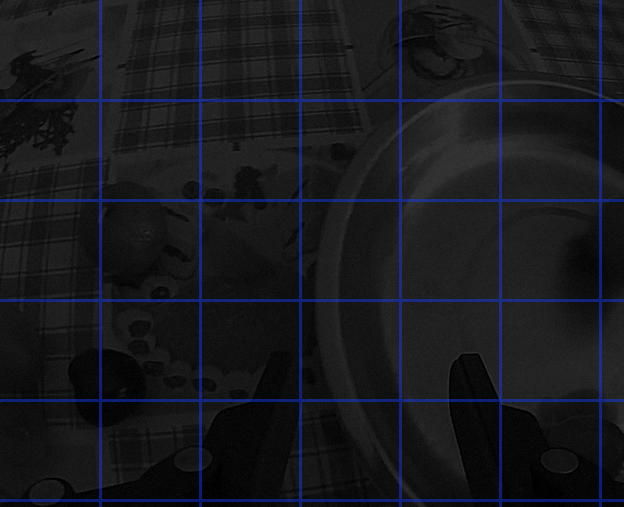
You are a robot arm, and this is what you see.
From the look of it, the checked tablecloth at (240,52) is 25.4 cm from the camera.
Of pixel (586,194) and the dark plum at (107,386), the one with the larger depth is pixel (586,194).
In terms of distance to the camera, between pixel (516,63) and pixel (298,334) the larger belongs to pixel (516,63).
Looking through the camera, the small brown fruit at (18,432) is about 15.0 cm away.
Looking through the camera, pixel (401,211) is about 20.6 cm away.
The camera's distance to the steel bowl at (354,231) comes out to 17.9 cm.
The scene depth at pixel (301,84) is 24.6 cm.
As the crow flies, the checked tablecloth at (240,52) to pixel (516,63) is 16.0 cm.
